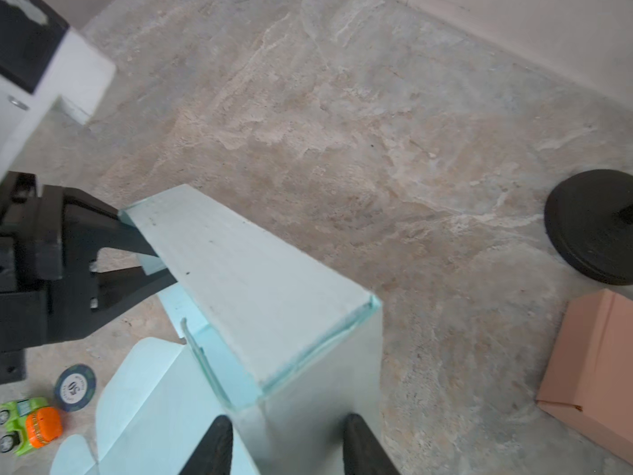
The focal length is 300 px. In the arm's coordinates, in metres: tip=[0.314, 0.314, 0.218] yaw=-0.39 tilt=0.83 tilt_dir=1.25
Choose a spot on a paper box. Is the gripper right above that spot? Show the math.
Paper box: at (277, 324)
Going straight down, the gripper lands at: (277, 433)
Offset right in the picture ~ 0.002 m
Offset up in the picture ~ 0.028 m
Picture right, in the arm's axes = (cos(yaw), sin(yaw)) = (cos(-0.39), sin(-0.39)) = (0.925, -0.380)
Picture up, in the arm's axes = (-sin(yaw), cos(yaw)) = (0.380, 0.925)
Move = offset right * picture right + offset up * picture up = 0.002 * (0.925, -0.380) + 0.028 * (0.380, 0.925) = (0.012, 0.025) m
Goal = tip + move = (0.314, 0.314) + (0.012, 0.025) = (0.326, 0.339) m
Length of the move = sqrt(0.012**2 + 0.025**2) = 0.028 m
Lined up (within 0.02 m)? 0.028 >= 0.02, so no
